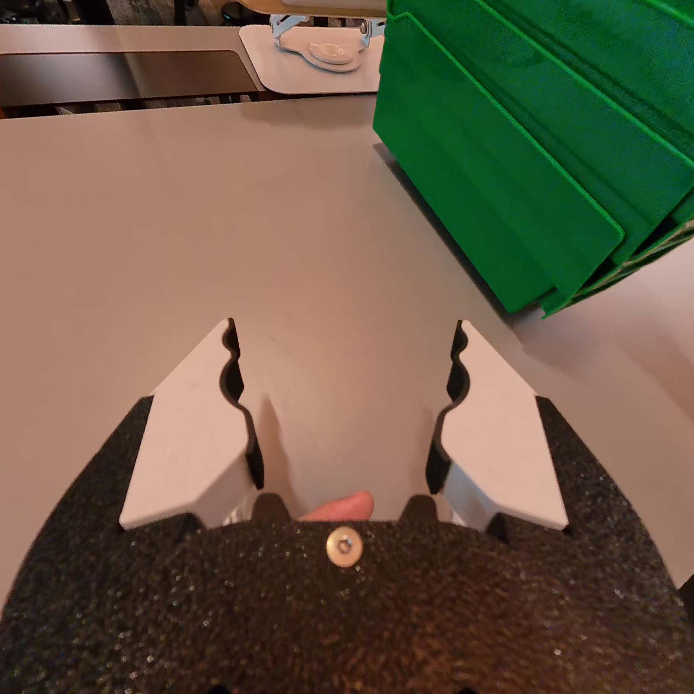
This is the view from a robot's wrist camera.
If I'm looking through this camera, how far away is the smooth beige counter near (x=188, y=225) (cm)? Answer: about 26.0 cm
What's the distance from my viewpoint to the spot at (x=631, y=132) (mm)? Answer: about 150 mm
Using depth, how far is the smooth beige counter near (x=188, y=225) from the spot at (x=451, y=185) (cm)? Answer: about 24.0 cm
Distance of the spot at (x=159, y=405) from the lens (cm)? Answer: about 8.3 cm
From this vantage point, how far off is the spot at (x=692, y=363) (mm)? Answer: about 283 mm
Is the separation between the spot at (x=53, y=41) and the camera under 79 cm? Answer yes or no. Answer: yes
